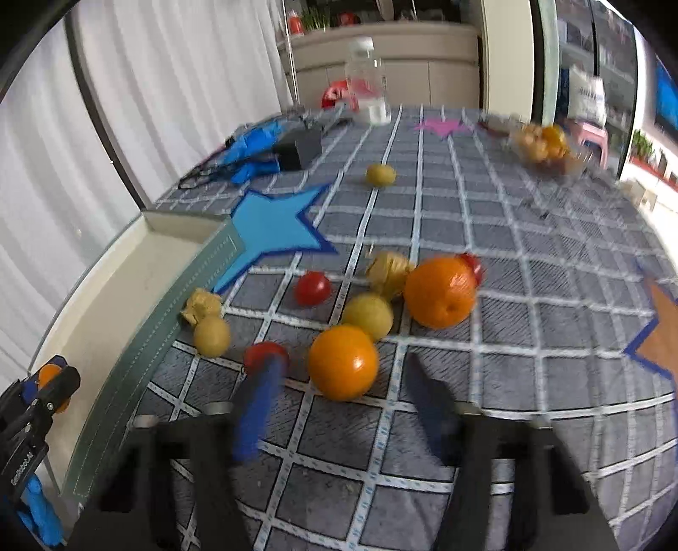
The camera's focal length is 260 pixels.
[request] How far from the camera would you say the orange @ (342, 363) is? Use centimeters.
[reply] 10.6 cm
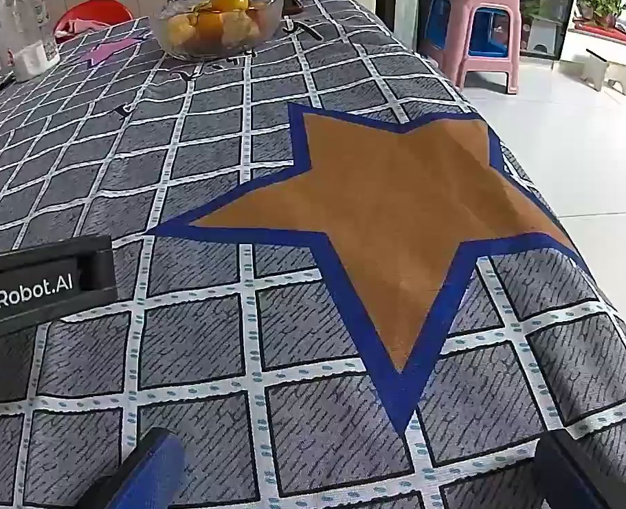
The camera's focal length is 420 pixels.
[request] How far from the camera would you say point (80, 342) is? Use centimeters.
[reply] 13.8 cm
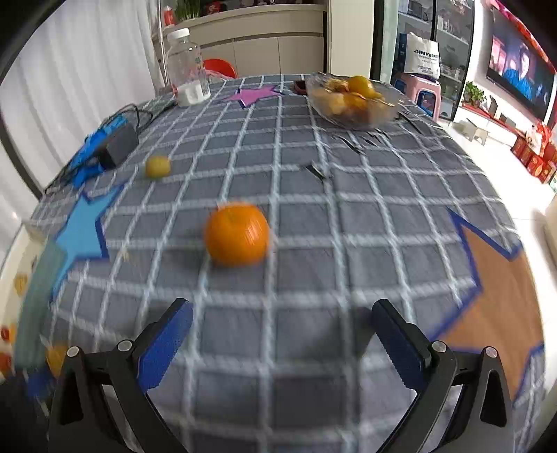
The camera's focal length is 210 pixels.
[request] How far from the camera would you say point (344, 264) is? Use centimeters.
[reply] 12.7 cm
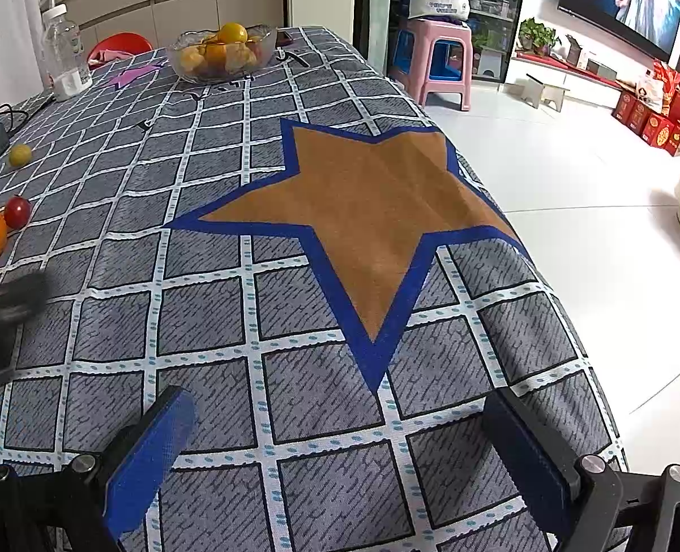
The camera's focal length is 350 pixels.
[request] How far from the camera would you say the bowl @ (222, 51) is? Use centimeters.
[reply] 28.9 cm
